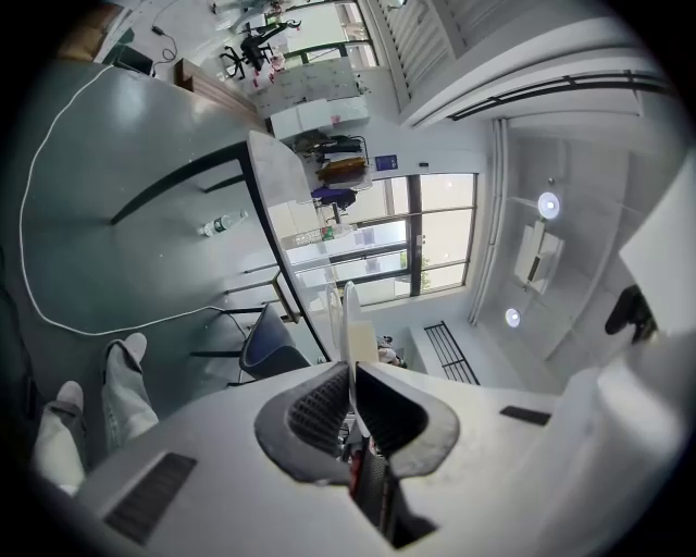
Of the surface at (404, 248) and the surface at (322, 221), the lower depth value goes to the surface at (322, 221).
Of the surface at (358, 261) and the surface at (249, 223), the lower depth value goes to the surface at (249, 223).
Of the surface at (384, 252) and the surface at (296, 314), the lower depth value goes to the surface at (296, 314).
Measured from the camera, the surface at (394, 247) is 4.25 m away.
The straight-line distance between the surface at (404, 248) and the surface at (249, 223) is 3.79 m.
